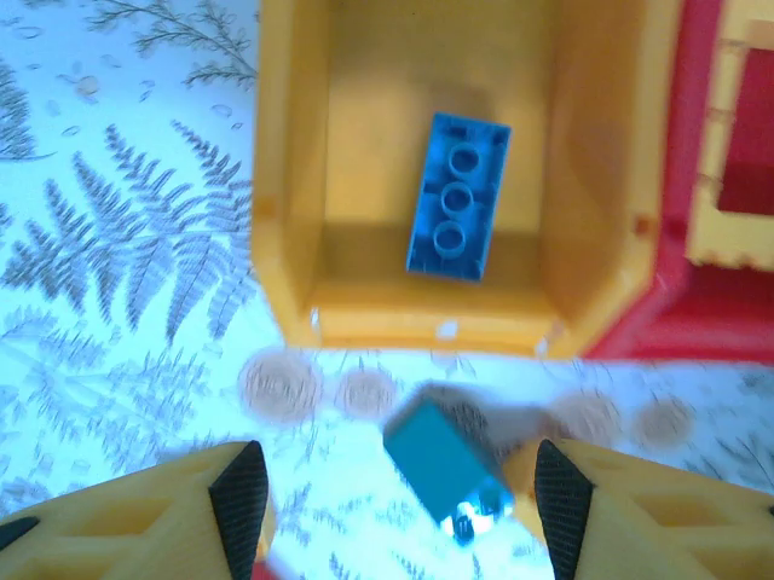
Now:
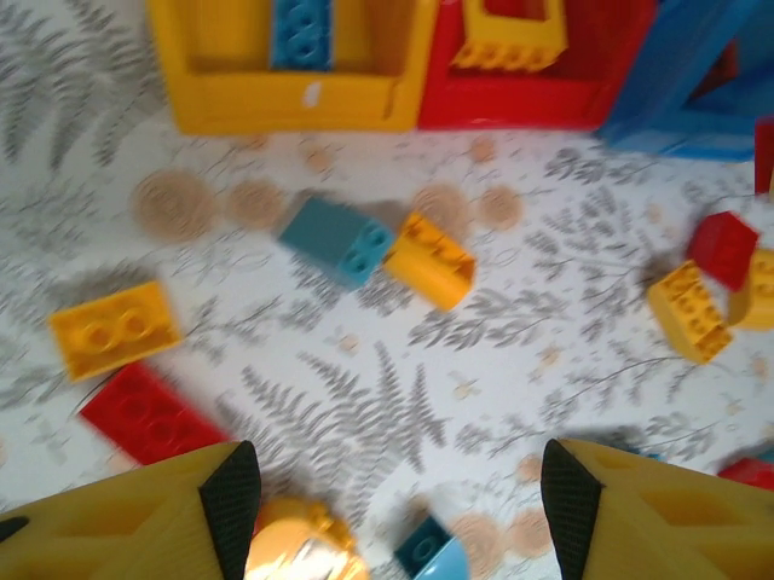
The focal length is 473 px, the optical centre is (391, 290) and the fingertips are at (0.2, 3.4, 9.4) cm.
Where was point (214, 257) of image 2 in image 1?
[316, 443]
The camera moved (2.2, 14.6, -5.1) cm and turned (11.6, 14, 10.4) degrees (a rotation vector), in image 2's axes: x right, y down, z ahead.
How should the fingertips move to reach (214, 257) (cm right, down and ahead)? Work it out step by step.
Match in image 1: (316, 443)
Lens distortion: small
With the camera's turn undone = (316, 443) rotated by (-11.6, -14, -10.4) degrees = (221, 598)
Parallax in y = 598 - 257 = 341 px
Pixels from centre = 598 - 290 = 308 px
Depth = (focal length * move down - pixels from centre * move ahead) / parallax = (473 * 14.6 - 308 * (-5.1)) / 341 = (6905.8 - (-1570.8)) / 341 = 8476.6 / 341 = 24.9 cm
Right of the camera = (x - centre x) * depth / focal length = (214 - 391) * 24.9 / 473 = -9.3 cm
Down from the camera = (y - centre y) * depth / focal length = (257 - 290) * 24.9 / 473 = -1.7 cm
Offset = (right, down, depth) - fingertips = (-9.3, -1.7, 24.9) - (0.2, 3.4, 9.4) = (-9.5, -5.1, 15.5) cm
Would the fingertips close on that exact spot? no
